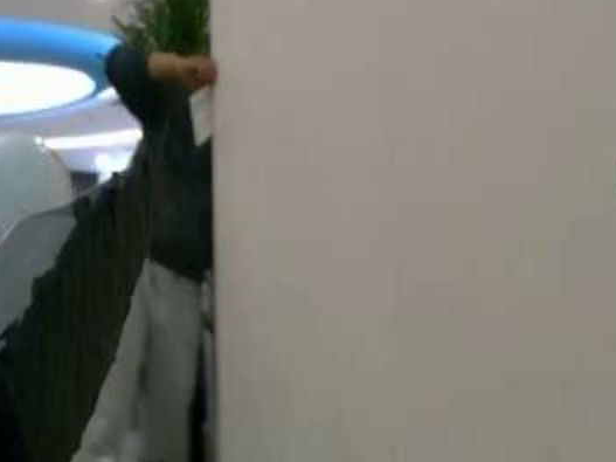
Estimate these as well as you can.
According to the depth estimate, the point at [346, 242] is 1.346 m from the camera.
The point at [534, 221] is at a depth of 0.939 m.
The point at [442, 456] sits 1.104 m from the camera.
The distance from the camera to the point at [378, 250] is 1.255 m.
